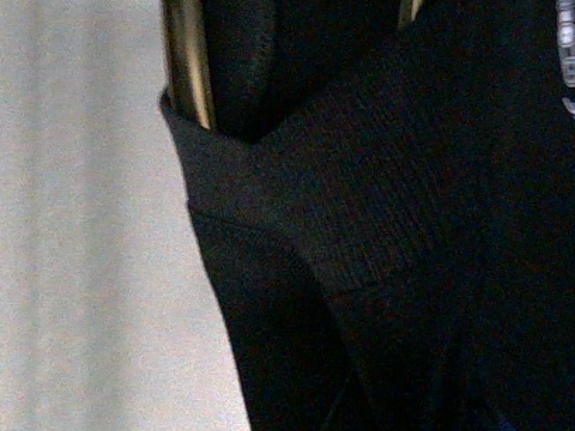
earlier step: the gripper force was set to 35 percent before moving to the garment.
<question>Seen from the camera, which is farther off, the surface at (x=269, y=368) or the surface at (x=406, y=231)?</question>
<answer>the surface at (x=269, y=368)</answer>
<question>What's the z-distance of the surface at (x=269, y=419) from the camera? I need it in cm.</question>
<answer>10.7 centimetres</answer>
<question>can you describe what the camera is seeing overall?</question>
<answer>a black piece of clothing fills most of the view, with a wide band along its upper edge and a bit of white marking at the far right. a gold or brownish strip pokes out near the top, and there's a pale grey-white background on the left. the picture is dim and grainy.</answer>
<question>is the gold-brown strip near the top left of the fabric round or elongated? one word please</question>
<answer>elongated</answer>
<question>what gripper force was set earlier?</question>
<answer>35 percent</answer>
<question>What's the distance to the ribbed collar near (x=354, y=211) from the camera position? I need it in cm.</question>
<answer>6.7 centimetres</answer>
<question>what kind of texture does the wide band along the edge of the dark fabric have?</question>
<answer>it has a ribbed knit texture with fine parallel lines.</answer>
